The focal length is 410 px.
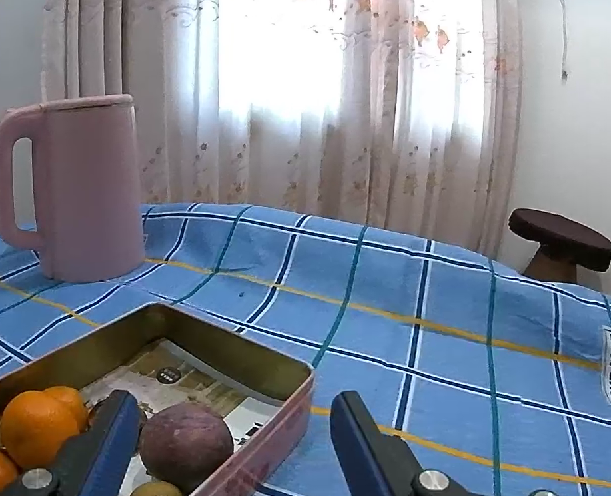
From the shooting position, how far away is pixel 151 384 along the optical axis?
0.899 feet

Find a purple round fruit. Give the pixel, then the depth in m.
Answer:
[187,440], 0.176 m

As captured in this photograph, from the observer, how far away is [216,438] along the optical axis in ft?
0.608

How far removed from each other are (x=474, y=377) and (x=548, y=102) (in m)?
2.429

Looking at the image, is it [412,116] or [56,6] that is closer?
[56,6]

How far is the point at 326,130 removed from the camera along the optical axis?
4.714ft

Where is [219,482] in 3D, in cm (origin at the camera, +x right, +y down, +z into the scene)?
(-3.6, 10.7, 16.2)

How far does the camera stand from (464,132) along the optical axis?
1.957 m

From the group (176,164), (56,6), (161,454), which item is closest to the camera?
(161,454)

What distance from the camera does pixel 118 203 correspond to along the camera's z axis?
1.419ft

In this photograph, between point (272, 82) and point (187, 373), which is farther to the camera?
point (272, 82)

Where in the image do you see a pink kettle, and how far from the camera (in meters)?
[74, 188], 0.397 meters

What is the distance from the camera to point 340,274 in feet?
1.452

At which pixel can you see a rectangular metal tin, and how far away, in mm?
(228, 347), 282 mm

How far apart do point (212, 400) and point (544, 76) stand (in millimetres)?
2626

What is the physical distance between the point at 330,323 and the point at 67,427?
0.261 metres

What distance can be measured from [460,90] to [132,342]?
6.749ft

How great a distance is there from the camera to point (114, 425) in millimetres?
89

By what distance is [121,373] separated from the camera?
0.280 meters

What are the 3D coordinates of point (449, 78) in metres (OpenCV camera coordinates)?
(0.720, -0.824, 1.782)
